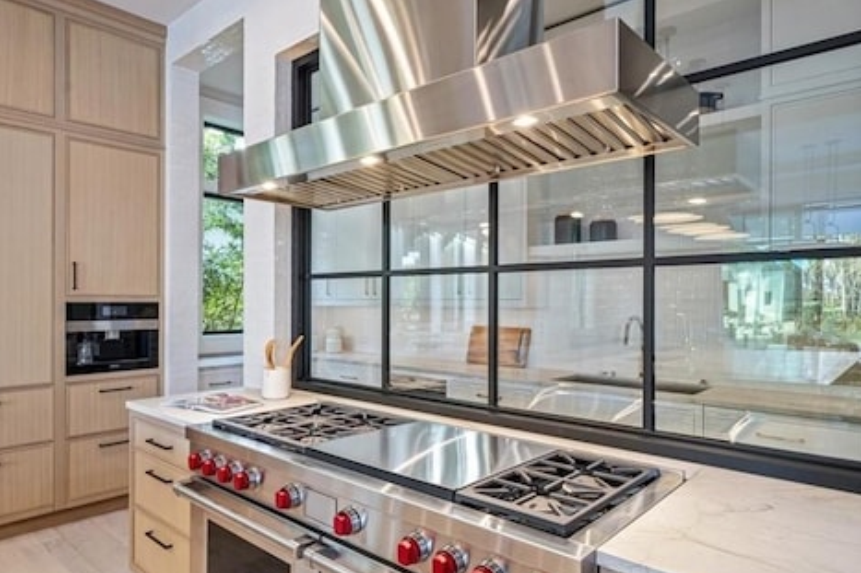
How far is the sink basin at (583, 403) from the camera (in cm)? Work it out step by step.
Opposite edges: (528, 402), (641, 414)
True size ~ 38.2 cm
Size in pixels = sqrt((641 - 528)**2 + (414 - 402)**2) = 114 px
Focal length ~ 570 px
Distance = focal length * true size / size in pixels = 570 * 38.2 / 114 = 191.0 cm
